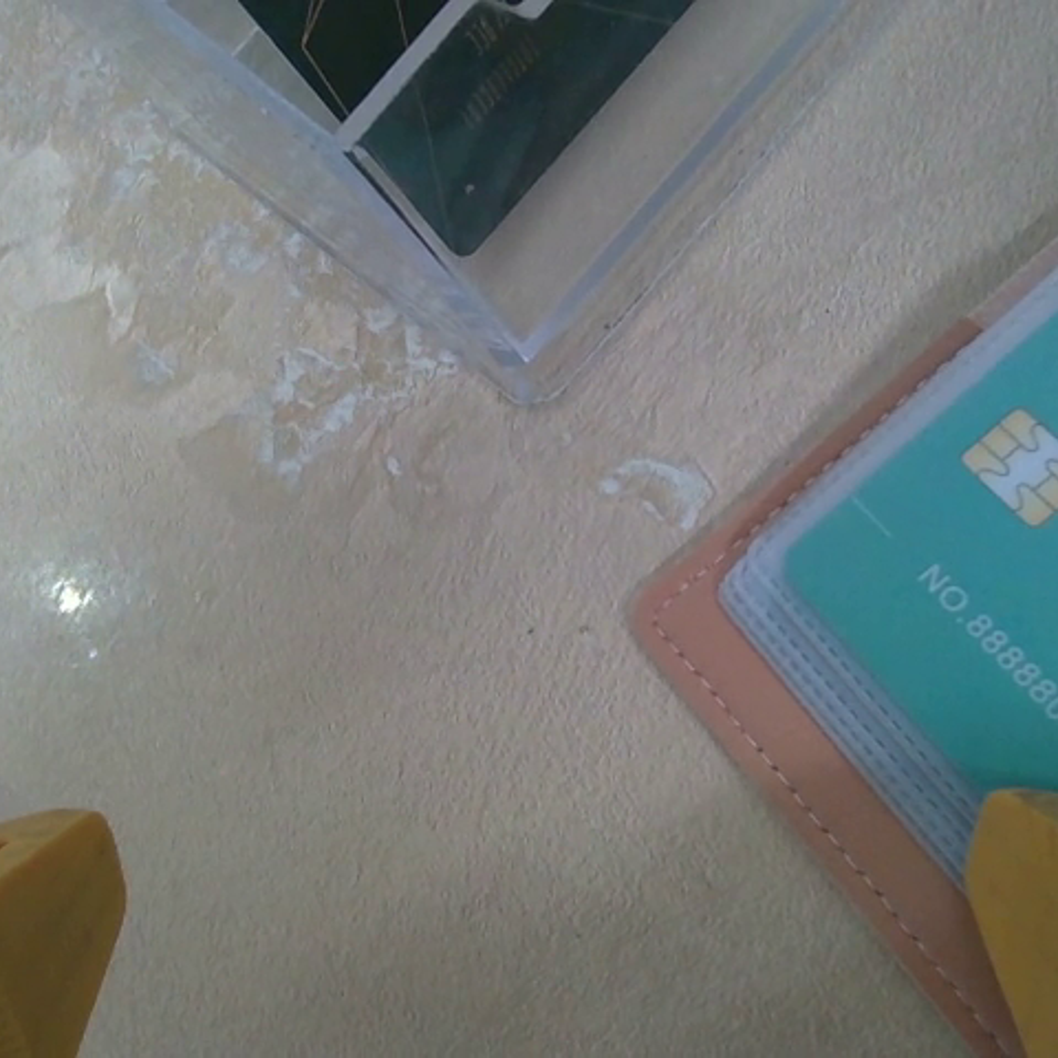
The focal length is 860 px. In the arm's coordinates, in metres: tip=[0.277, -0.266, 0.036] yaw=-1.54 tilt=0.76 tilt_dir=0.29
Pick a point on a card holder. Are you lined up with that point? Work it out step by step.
Card holder: pixel (781, 752)
Going straight down, the gripper lands at: (571, 825)
Gap right in the picture ≈ 0.026 m
Gap up in the picture ≈ 0.009 m
Picture right, in the arm's axes = (cos(yaw), sin(yaw)) = (cos(-1.54), sin(-1.54)) = (0.031, -1.000)
Picture up, in the arm's axes = (-sin(yaw), cos(yaw)) = (1.000, 0.031)
Move = gap right * picture right + gap up * picture up = 0.026 * (0.031, -1.000) + 0.009 * (1.000, 0.031) = (0.010, -0.026) m
Goal = tip + move = (0.277, -0.266) + (0.010, -0.026) = (0.287, -0.292) m
Distance to move = sqrt(0.010^2 + (-0.026)^2) = 0.028 m
Lined up (within 0.02 m)? 0.028 >= 0.02, so no
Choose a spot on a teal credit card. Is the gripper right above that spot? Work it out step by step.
Teal credit card: pixel (1032, 607)
Going straight down, the gripper lands at: (571, 825)
Gap right in the picture ≈ 0.054 m
Gap up in the picture ≈ 0.024 m
Picture right, in the arm's axes = (cos(yaw), sin(yaw)) = (cos(-1.54), sin(-1.54)) = (0.031, -1.000)
Picture up, in the arm's axes = (-sin(yaw), cos(yaw)) = (1.000, 0.031)
Move = gap right * picture right + gap up * picture up = 0.054 * (0.031, -1.000) + 0.024 * (1.000, 0.031) = (0.026, -0.053) m
Goal = tip + move = (0.277, -0.266) + (0.026, -0.053) = (0.303, -0.319) m
Distance to move = sqrt(0.026^2 + (-0.053)^2) = 0.059 m
Lined up (within 0.02 m)? 0.059 >= 0.02, so no
